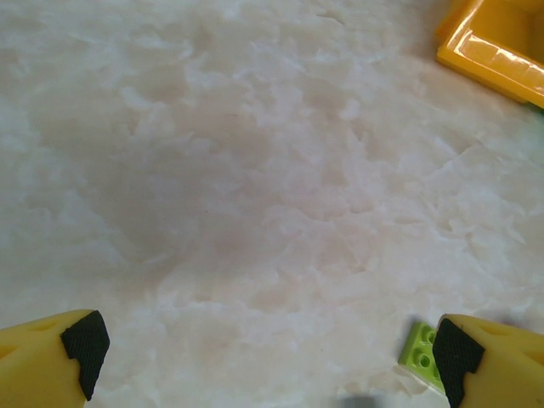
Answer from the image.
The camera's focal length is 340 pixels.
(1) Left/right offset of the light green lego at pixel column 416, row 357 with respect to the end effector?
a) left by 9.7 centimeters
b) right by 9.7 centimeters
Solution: b
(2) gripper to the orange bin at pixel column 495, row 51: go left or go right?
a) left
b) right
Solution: b
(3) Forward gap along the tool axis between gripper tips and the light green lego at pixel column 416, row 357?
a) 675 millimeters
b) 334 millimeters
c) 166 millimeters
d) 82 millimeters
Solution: d
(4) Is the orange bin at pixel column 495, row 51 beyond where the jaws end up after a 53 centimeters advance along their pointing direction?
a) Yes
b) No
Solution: b
